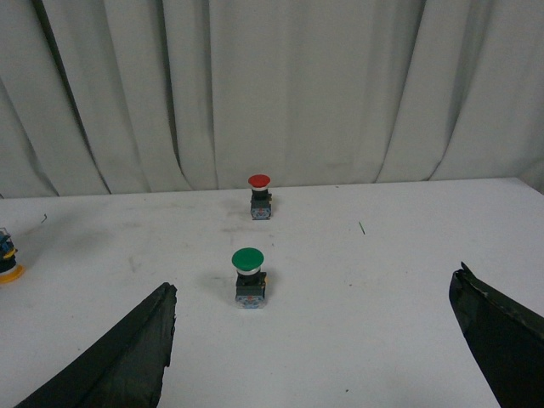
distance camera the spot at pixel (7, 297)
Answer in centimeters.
about 46.5 cm
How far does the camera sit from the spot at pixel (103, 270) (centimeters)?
about 50.8 cm
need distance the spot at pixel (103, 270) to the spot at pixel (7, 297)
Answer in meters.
about 0.124 m
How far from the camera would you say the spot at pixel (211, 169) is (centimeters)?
about 68.0 cm
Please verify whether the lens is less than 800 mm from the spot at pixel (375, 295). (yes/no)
yes
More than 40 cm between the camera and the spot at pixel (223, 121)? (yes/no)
yes
